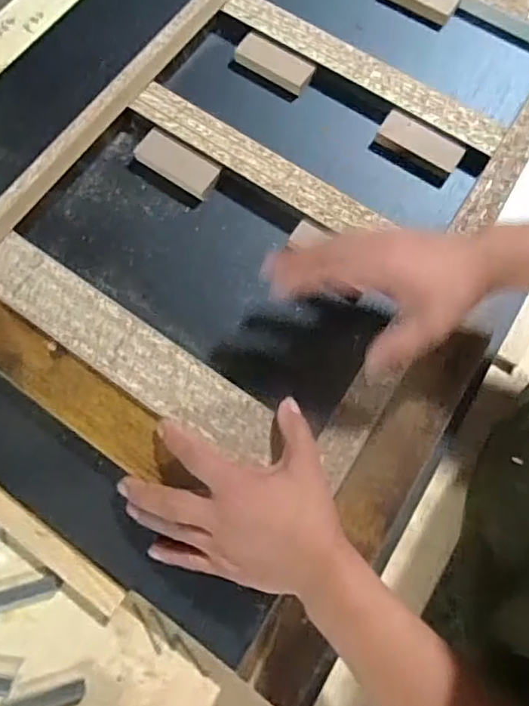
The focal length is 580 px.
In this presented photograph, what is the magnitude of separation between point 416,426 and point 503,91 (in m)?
0.353

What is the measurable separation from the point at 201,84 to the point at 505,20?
1.095ft

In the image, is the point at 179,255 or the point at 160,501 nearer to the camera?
the point at 160,501

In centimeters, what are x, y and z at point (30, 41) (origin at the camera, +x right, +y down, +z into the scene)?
(-25.2, -33.9, 57.9)

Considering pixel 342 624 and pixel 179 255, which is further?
pixel 179 255

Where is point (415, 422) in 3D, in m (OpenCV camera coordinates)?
(0.117, 0.047, 0.461)

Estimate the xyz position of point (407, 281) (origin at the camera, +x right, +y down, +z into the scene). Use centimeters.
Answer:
(10.3, -5.5, 40.5)

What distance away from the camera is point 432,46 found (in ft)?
1.827

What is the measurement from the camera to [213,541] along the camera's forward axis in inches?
16.91

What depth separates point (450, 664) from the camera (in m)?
0.343

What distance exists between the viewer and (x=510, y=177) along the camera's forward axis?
0.501 metres

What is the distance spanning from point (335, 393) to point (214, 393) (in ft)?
0.325

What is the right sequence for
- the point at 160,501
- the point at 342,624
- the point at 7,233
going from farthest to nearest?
the point at 7,233 → the point at 160,501 → the point at 342,624

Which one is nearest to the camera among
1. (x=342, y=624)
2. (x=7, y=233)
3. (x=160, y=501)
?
(x=342, y=624)

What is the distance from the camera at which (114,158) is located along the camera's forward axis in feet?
1.739

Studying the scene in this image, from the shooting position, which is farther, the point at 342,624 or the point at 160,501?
the point at 160,501

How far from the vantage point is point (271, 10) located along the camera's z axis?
539 millimetres

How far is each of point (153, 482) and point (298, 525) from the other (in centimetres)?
11.5

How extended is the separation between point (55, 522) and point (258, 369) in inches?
7.47

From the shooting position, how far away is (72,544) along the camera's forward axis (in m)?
0.471

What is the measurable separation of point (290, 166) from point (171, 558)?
32.8 centimetres

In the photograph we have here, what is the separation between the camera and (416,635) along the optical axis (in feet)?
1.182

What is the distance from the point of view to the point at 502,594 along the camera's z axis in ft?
1.111
